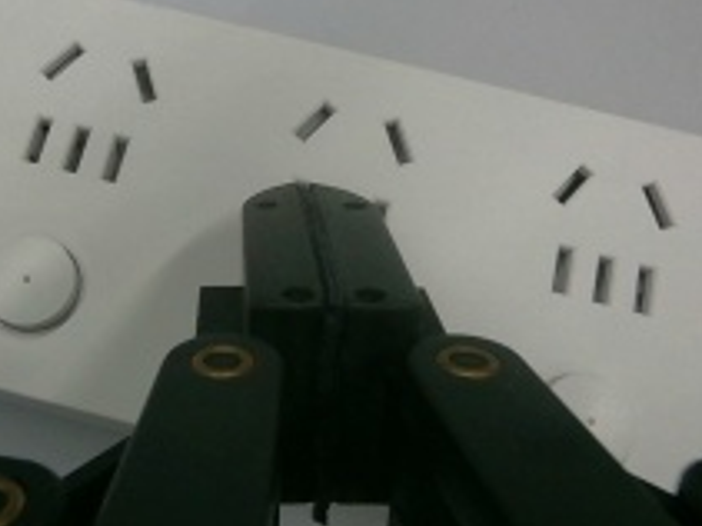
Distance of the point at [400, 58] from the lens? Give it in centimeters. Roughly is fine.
16 centimeters
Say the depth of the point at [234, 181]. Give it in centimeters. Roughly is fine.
11 centimeters
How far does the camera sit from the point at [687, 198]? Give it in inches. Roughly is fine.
5 inches
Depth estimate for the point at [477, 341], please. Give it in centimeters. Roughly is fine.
8 centimeters
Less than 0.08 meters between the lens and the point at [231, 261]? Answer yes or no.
no
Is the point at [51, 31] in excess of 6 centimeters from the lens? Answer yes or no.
yes
